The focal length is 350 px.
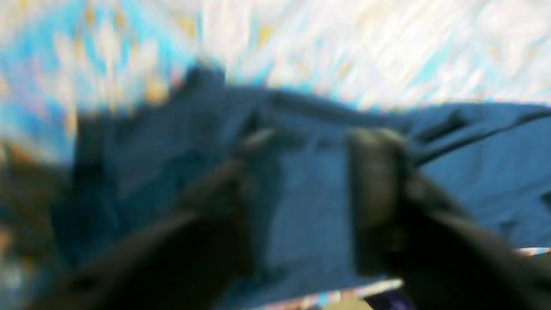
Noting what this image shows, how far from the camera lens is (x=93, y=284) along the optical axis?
6.5cm

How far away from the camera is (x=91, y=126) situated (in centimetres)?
19.3

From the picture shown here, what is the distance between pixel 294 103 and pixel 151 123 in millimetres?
82

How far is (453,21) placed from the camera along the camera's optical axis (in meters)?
0.255

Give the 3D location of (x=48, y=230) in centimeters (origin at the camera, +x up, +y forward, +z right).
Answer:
(-3.9, 19.0, -11.4)

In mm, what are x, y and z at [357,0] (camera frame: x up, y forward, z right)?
(103, 231, 55)

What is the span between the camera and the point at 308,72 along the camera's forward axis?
0.734ft

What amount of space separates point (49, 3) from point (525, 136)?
1.037ft

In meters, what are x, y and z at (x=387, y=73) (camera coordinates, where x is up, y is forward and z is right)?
(0.058, 0.241, 0.080)

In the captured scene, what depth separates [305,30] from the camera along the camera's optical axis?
0.222 metres

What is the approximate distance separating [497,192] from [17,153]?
0.298 m

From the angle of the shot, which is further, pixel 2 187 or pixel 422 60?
pixel 422 60

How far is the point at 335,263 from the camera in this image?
224 millimetres

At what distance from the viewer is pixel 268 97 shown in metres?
0.214

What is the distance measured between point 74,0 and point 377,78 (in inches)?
7.03

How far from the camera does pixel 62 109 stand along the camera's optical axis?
0.621ft

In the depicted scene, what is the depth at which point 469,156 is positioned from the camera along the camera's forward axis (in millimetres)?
234

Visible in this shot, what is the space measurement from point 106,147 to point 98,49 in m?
0.049

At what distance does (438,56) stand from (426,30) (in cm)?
2.1
